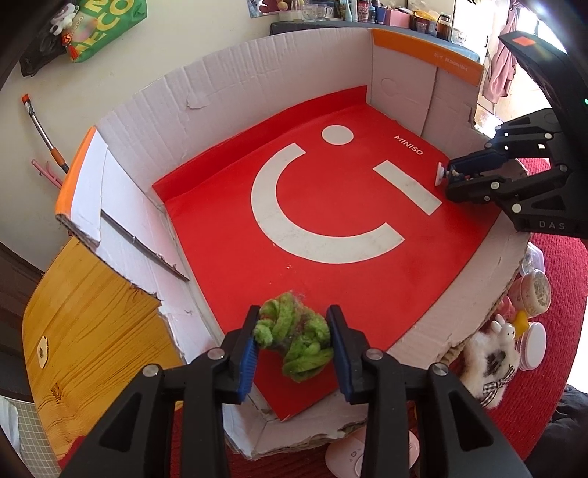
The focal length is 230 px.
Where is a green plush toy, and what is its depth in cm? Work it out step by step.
Location: (290, 329)
Edges: (276, 350), (319, 314)
Apparent size = √((319 − 276)² + (350 − 314)²) = 56 px
Physical size ≈ 2.6 cm
Depth = focal length × physical size ÷ apparent size = 230 × 2.6 ÷ 56 = 10.7 cm
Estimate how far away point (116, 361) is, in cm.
13.4
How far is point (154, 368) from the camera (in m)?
0.063
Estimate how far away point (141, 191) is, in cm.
15.5
